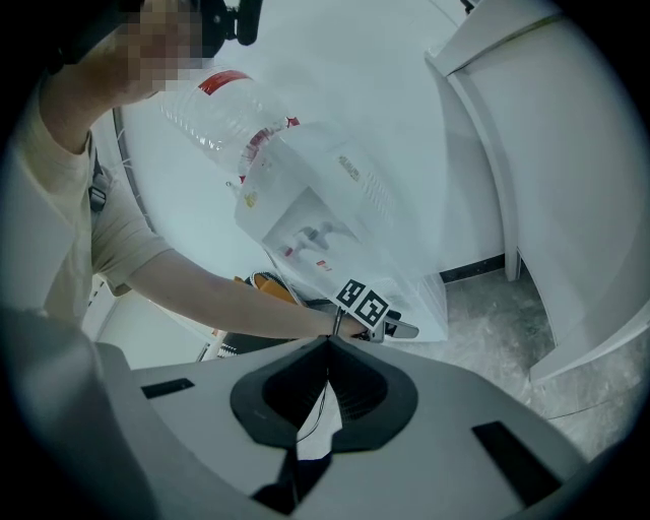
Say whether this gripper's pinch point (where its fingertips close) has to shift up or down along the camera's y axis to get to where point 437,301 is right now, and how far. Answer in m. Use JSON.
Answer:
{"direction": "down", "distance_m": 0.092}

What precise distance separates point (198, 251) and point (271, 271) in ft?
4.12

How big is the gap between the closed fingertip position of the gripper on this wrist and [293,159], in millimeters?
238

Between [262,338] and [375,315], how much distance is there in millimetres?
910

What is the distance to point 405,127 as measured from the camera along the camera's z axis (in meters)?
0.32

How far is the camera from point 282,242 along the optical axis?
38.5 cm

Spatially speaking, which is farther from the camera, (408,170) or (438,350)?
(438,350)

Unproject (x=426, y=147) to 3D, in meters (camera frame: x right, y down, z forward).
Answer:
(0.279, -0.323, 0.335)

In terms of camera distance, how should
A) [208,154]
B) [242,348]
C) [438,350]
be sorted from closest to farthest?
1. [208,154]
2. [438,350]
3. [242,348]

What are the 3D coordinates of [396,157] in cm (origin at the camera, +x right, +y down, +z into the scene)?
(20.6, -31.1, 38.9)

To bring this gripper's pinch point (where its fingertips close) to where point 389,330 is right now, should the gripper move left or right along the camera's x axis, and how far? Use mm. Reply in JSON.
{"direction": "right", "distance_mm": 146}

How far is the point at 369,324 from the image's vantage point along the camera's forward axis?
0.27 meters

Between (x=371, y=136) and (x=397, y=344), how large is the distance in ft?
2.80

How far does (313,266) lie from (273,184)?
0.871 feet

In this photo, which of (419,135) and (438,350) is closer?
(419,135)

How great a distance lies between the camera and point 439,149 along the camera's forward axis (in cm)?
32.2

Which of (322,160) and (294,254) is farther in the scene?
(294,254)

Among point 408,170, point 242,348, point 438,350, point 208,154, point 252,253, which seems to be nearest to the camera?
point 208,154

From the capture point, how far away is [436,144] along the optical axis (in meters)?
0.32

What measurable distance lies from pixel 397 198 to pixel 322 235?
1.117 feet

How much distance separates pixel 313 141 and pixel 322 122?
134 mm

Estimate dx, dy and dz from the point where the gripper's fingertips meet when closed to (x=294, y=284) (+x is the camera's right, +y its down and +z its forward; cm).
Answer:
(-27.4, 14.1, 114.6)

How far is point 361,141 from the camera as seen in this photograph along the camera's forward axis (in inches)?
15.23

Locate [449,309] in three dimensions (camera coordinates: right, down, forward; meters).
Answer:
(0.557, 0.219, 0.584)

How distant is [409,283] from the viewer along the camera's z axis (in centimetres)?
33.7

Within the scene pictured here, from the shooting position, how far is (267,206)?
0.30m

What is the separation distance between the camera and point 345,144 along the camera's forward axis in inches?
13.12
